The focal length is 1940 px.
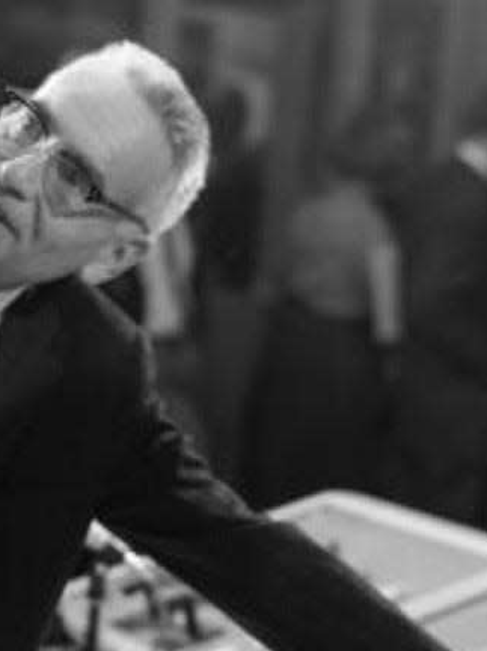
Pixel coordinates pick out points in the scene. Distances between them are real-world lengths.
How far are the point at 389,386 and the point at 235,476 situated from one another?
31 cm

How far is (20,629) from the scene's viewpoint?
160 cm

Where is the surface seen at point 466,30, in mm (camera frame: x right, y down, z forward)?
(568, -750, 4926)

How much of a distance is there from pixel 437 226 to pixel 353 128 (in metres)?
0.47

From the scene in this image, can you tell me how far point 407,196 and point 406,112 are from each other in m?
2.52

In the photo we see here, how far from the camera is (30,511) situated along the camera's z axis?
160 cm

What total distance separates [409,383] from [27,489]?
2.23ft

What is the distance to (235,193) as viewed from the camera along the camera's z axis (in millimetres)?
1988

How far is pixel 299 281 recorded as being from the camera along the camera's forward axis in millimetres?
2119

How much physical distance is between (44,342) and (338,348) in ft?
2.08

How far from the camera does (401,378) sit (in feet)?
7.05

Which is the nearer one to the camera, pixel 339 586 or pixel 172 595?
pixel 339 586

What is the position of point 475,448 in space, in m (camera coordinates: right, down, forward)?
(0.30, 0.16, 2.55)

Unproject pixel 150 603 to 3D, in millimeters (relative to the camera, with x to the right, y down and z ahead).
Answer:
(-104, 310, 2172)

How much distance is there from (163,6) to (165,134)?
37 cm

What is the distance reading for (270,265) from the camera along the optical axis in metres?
2.02

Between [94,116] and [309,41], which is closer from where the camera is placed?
[94,116]

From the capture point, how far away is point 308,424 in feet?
7.03

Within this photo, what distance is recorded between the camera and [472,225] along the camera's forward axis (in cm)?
222

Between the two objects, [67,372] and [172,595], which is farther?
[172,595]

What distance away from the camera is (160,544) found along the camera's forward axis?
167 cm
